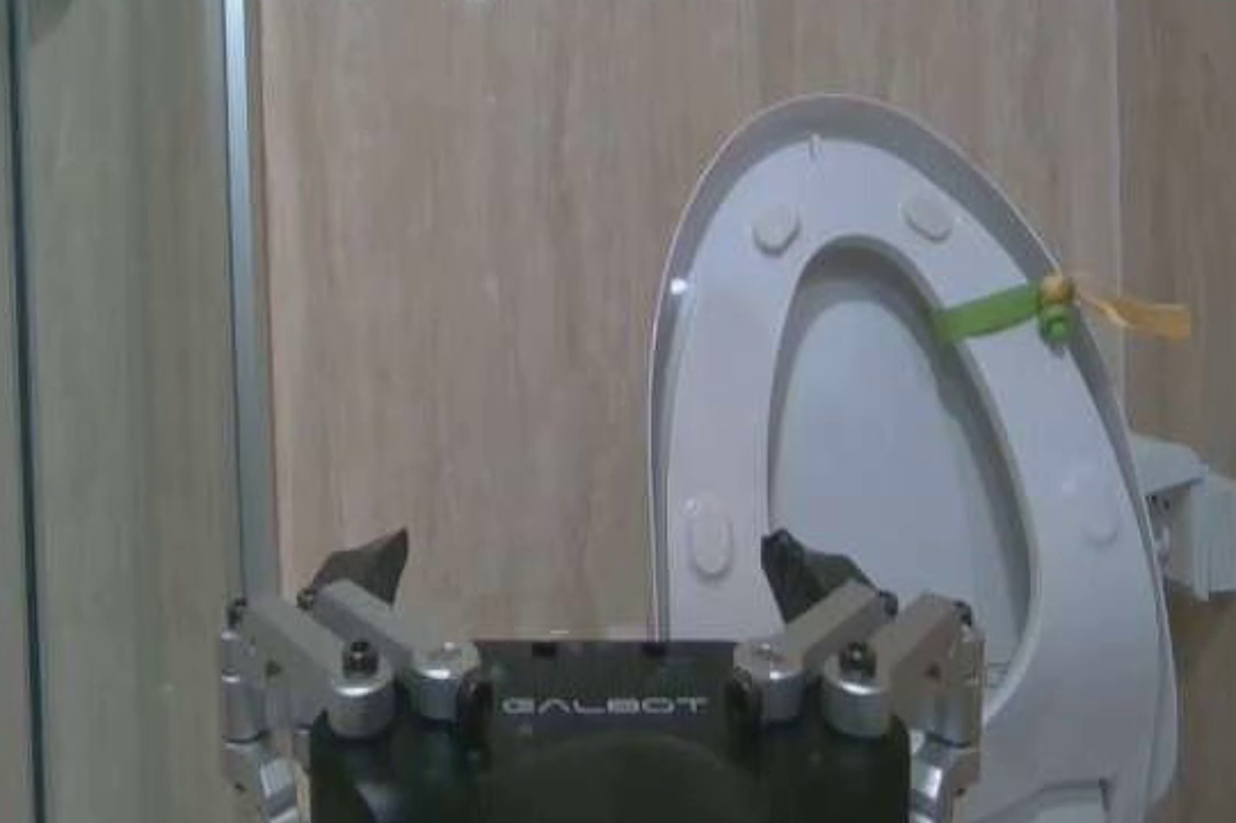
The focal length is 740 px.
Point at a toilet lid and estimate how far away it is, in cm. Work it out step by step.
Location: (965, 467)
Opposite edges: (652, 465), (1127, 451)
Size in pixels = √((1127 - 652)² + (465 - 451)²) = 475 px
True size ≈ 36.8 cm
Depth = focal length · true size / size in pixels = 740 · 36.8 / 475 = 57.3 cm
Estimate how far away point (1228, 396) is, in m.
0.81
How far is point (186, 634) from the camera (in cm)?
81.4
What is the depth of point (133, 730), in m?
0.71
